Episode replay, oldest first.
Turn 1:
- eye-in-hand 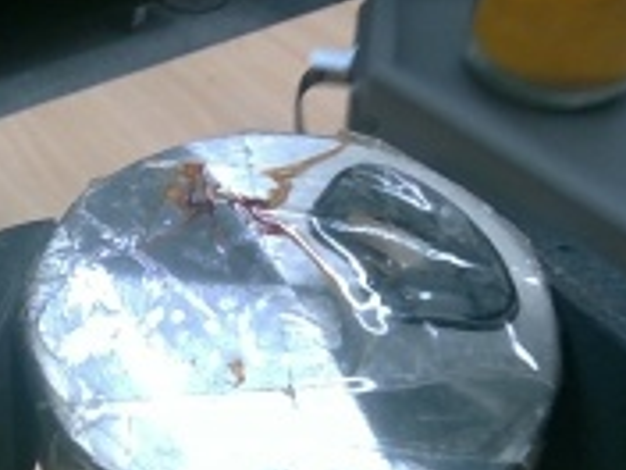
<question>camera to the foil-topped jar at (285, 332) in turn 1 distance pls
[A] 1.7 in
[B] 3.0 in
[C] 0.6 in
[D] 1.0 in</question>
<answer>B</answer>
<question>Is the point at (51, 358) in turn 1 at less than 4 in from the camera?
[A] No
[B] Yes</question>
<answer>B</answer>
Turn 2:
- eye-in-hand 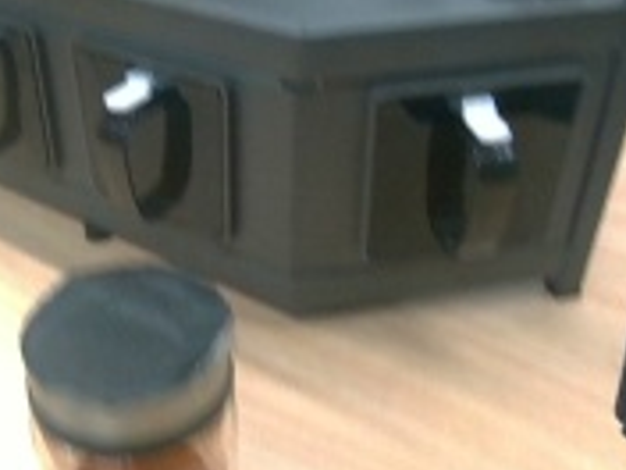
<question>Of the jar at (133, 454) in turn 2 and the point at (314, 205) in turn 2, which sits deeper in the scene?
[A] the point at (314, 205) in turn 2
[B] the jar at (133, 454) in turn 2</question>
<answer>A</answer>
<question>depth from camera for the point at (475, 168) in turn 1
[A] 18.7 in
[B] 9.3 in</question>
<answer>B</answer>
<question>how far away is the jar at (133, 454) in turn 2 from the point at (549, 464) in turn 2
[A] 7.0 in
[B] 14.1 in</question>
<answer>A</answer>
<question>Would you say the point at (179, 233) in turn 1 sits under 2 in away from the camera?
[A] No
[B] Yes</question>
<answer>A</answer>
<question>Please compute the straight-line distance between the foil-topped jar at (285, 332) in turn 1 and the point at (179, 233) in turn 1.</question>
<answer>0.7 in</answer>
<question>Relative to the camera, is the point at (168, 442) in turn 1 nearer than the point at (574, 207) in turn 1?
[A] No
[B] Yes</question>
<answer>B</answer>
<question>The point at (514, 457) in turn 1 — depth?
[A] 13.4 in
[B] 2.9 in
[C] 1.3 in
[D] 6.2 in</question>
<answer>B</answer>
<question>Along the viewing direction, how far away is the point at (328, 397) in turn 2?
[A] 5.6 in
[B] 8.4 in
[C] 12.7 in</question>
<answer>C</answer>
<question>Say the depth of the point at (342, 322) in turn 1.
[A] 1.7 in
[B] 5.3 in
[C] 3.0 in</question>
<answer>C</answer>
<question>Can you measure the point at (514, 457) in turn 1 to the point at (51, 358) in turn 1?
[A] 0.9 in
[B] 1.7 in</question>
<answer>B</answer>
